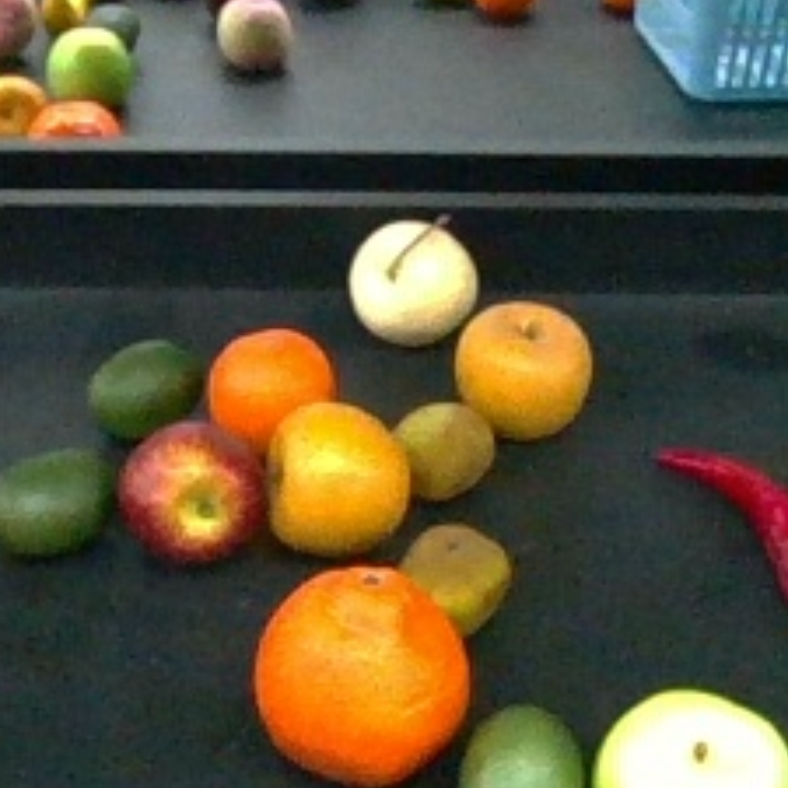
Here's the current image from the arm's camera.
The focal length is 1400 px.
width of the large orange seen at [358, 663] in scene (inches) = 3.8
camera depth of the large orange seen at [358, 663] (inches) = 24.2
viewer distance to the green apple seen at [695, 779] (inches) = 22.9
